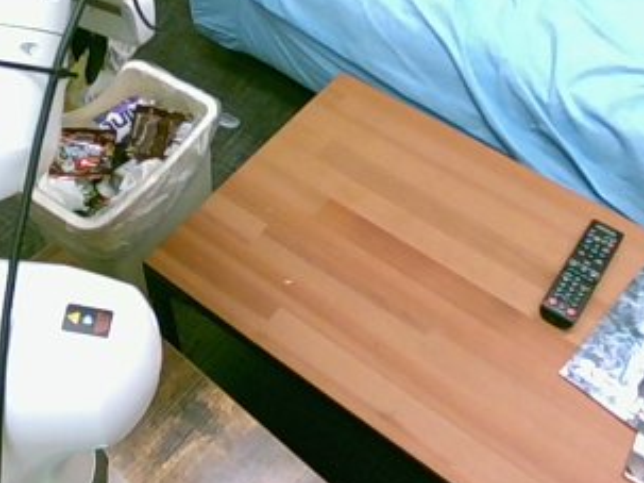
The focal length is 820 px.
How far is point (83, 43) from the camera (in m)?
1.164
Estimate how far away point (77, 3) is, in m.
1.122
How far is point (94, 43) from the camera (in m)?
1.154
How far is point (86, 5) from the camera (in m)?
1.116
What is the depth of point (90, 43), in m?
1.158
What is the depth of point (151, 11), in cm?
110.5
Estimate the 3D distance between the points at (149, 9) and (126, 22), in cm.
3.6
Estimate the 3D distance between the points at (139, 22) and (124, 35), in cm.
3.6
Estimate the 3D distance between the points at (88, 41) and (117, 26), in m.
0.075
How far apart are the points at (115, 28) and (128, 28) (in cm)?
2.3
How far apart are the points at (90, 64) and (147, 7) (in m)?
0.145
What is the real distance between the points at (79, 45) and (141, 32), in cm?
12.5
